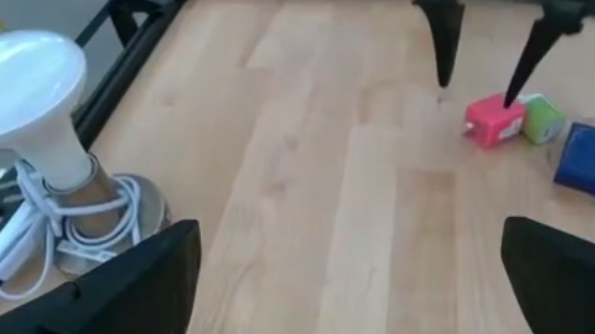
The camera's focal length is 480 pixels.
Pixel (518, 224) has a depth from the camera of 4 inches.
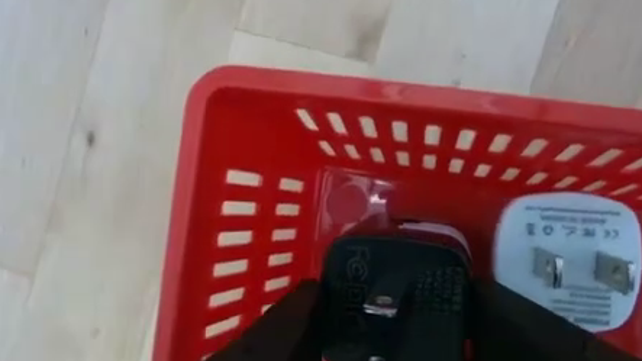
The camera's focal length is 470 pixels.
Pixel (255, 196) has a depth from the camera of 5 inches.
